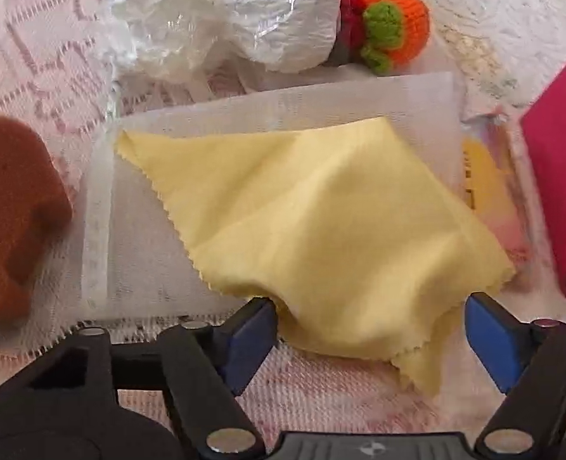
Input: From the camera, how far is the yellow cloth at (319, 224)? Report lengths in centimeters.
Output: 14.7 cm
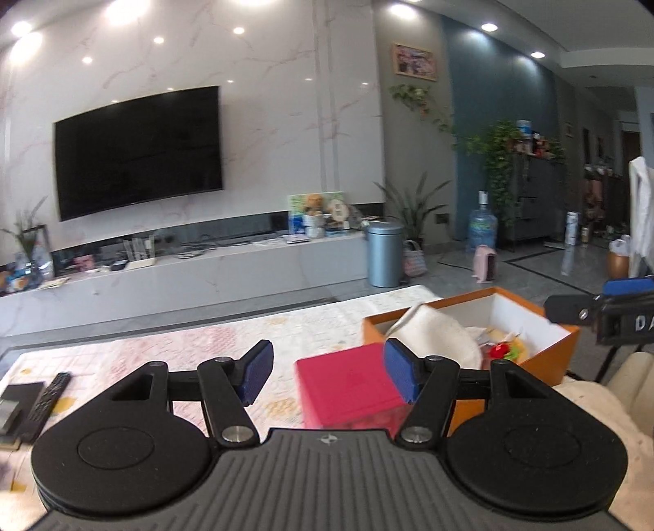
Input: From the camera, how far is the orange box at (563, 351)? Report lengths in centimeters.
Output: 33.8 cm
